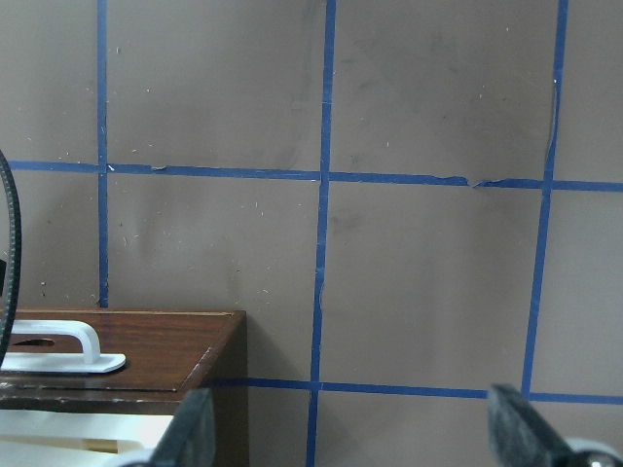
What's the range from the camera to point (507,415), in centimeters?
=> 12.9
Does point (525,169) lie beyond 63 centimetres of the camera? (yes/no)
=> no
How much distance separates the camera from point (439,124), in centimeters?
=> 47.9
Calculate the distance from point (597,338) to point (439,124). Measure in centimeters.
=> 29.6
From the viewpoint of this shot, is point (63,57) under 110 centimetres away? (yes/no)
=> yes
